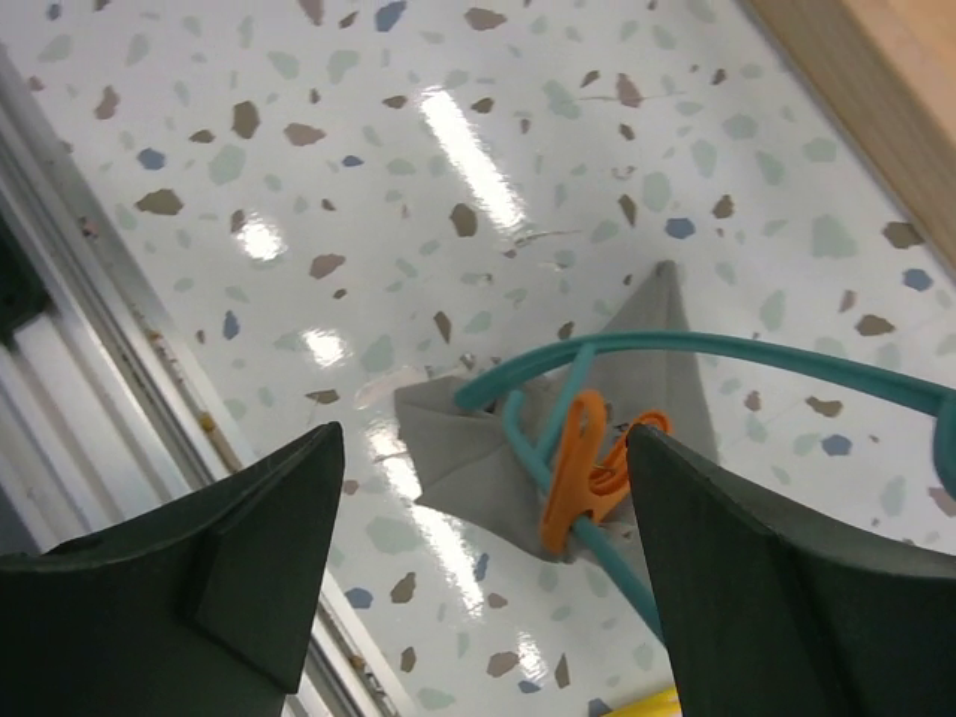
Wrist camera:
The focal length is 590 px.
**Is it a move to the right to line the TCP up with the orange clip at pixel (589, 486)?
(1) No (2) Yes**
(2)

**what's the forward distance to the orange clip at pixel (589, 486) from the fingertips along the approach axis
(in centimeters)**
0.7 centimeters.

